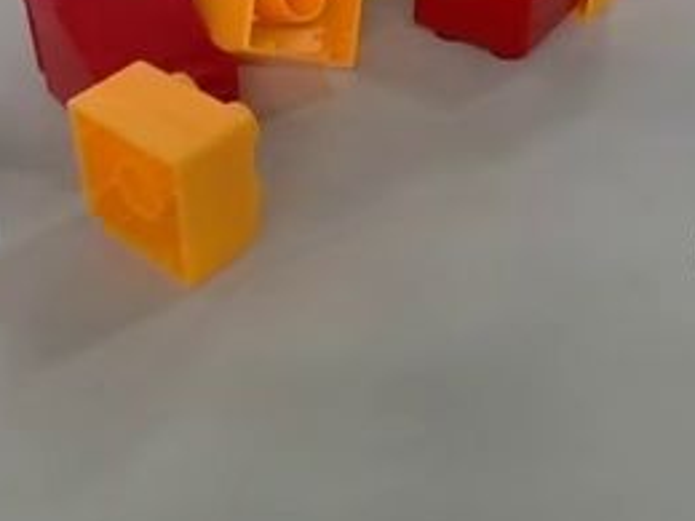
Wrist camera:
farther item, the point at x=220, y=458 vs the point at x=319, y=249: point at x=319, y=249
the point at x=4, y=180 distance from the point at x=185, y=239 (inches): 2.4
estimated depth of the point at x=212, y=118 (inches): 7.7
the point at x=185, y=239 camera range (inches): 7.8
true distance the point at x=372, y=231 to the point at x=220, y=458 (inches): 2.5
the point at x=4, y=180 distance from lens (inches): 9.2
